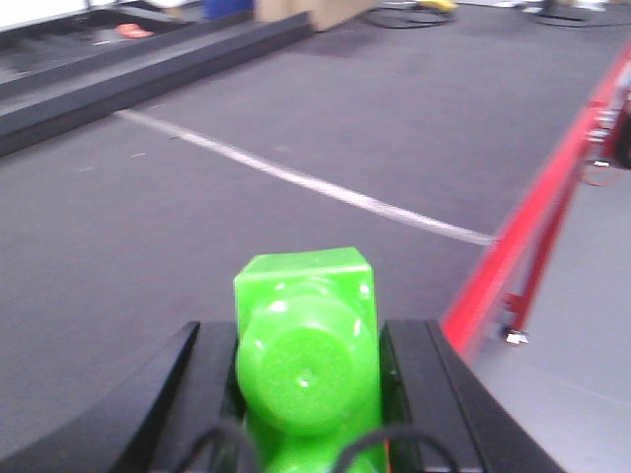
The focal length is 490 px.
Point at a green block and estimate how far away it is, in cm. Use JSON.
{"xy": [305, 295], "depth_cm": 10.6}
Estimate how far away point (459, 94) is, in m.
1.137
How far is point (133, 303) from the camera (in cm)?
62.3
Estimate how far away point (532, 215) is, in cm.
78.2
